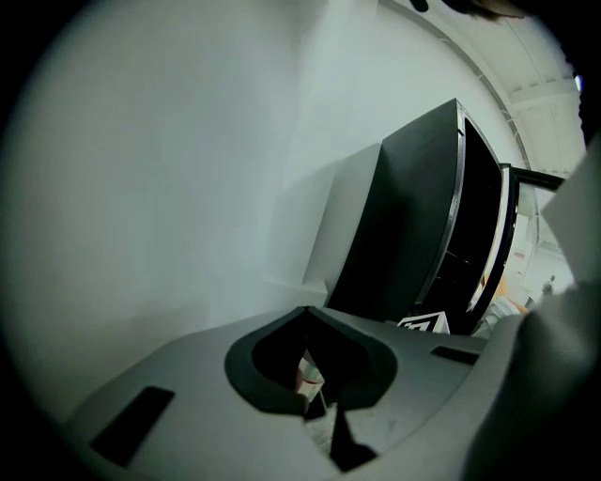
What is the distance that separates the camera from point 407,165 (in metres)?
0.338

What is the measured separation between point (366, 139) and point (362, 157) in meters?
0.084

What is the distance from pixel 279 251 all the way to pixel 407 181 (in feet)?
1.479

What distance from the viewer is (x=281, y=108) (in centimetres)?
31.6

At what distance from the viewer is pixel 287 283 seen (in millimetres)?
499

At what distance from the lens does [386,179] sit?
17.06 inches

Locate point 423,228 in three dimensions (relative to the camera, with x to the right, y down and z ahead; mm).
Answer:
(270, -23, 264)

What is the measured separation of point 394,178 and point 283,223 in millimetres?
395

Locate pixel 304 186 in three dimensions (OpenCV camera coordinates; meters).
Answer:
(0.006, -0.170, 0.442)

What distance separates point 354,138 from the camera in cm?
48.1

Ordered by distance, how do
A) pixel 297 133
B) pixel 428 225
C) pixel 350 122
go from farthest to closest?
pixel 350 122
pixel 297 133
pixel 428 225

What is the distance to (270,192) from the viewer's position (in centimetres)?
40.8

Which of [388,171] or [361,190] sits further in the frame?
[361,190]

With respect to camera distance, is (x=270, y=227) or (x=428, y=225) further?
(x=270, y=227)

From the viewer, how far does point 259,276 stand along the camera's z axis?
478 millimetres

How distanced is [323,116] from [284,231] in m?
0.420

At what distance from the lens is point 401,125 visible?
1.551 feet

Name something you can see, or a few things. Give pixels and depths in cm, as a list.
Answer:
- black fridge (413, 226): 29.3 cm
